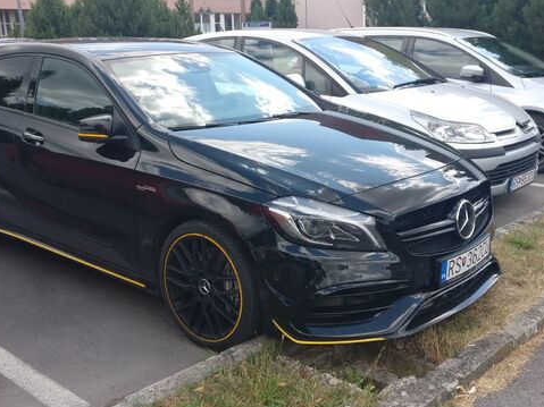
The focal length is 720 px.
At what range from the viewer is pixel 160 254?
13.2 ft

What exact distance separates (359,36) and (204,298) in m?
4.96

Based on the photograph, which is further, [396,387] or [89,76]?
[89,76]

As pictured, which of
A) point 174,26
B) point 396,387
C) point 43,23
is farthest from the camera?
point 43,23

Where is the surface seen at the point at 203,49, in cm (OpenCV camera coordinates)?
(-49, -111, 519)

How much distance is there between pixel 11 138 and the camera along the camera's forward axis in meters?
4.91

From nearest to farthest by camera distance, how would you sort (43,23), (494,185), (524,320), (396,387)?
(396,387)
(524,320)
(494,185)
(43,23)

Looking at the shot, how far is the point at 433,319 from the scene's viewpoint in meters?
3.60

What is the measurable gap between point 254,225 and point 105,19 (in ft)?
76.6

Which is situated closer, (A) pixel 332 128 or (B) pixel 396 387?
(B) pixel 396 387

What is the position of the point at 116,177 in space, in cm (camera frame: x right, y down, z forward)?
(-90, -15, 419)

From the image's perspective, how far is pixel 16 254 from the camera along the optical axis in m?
5.68

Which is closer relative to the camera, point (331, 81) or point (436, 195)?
point (436, 195)

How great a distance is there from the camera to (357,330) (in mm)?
3457

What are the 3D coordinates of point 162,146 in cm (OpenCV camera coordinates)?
(-61, -32, 403)

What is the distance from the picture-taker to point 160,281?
4063 mm

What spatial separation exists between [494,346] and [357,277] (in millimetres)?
946

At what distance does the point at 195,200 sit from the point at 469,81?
5.41m

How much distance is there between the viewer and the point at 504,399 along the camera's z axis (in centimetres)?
342

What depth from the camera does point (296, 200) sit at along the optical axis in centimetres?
353

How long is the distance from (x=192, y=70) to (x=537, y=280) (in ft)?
8.72

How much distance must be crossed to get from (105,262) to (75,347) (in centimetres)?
58

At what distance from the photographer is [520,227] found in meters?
5.75
